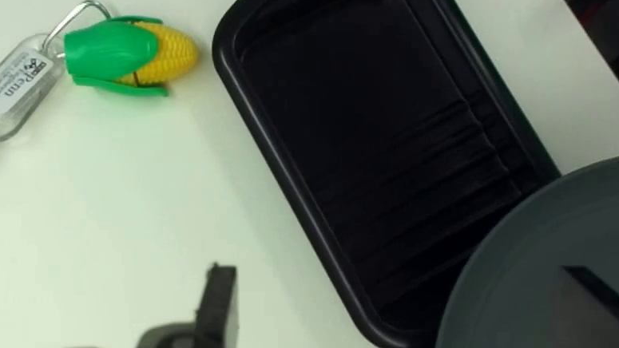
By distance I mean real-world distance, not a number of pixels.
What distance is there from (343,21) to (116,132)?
163mm

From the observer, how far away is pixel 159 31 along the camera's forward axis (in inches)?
13.59

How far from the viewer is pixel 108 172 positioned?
0.36 metres

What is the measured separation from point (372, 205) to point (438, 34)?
0.387ft

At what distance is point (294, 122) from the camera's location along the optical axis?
1.227 ft

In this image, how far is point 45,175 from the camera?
0.36m

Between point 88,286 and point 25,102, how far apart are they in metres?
0.12

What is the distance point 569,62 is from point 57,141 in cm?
33.7

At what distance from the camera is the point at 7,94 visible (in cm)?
34.8

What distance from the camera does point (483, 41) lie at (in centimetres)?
40.0

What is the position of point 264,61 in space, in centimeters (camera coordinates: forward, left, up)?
(38.0, 2.9, 7.2)

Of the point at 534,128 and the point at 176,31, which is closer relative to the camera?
the point at 176,31

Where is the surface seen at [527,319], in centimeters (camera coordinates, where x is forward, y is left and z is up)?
(33.6, -12.4, -8.3)

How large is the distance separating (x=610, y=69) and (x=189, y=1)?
0.29 m

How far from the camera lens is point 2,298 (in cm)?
34.3

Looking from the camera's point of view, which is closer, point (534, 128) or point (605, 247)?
point (605, 247)

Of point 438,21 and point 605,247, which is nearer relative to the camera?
point 605,247

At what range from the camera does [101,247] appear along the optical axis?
35.3 cm

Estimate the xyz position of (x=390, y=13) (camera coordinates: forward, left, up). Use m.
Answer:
(0.394, -0.053, 0.105)

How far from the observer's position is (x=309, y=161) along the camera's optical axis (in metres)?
0.37

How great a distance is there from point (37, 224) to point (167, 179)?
0.276 ft
